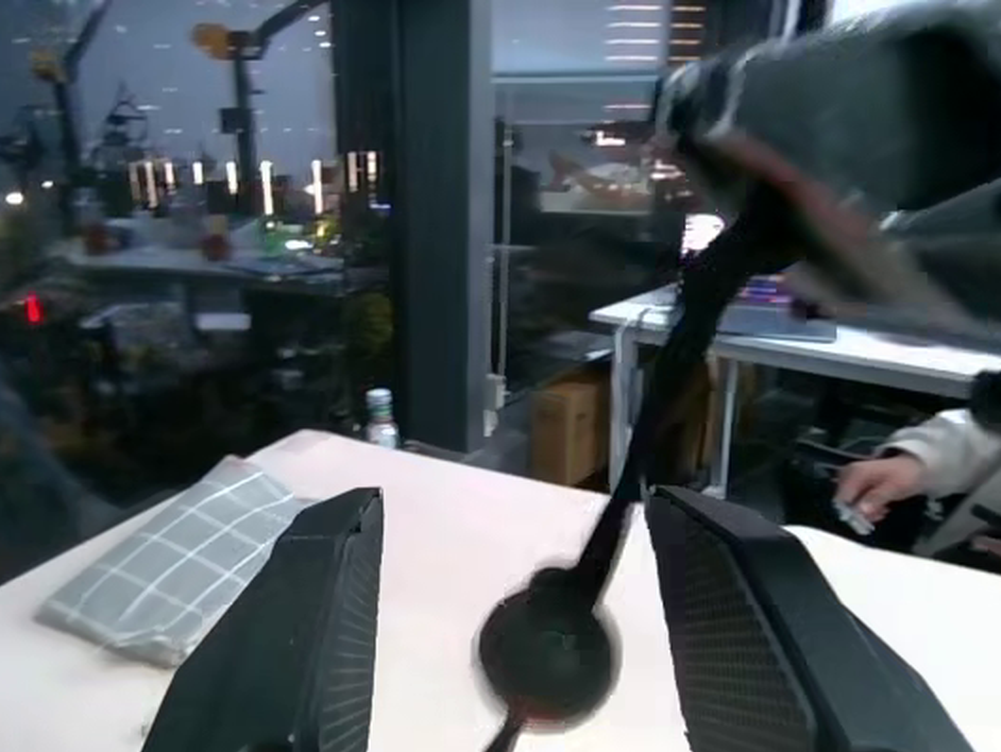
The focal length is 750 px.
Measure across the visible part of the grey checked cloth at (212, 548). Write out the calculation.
True span ≈ 19.6 cm
Opposite edges: (99, 643), (285, 488)
Apparent span = √((285 − 99)² + (643 − 488)²) = 242 px
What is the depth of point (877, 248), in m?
0.089
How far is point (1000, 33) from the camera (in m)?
0.088
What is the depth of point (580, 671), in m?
0.107
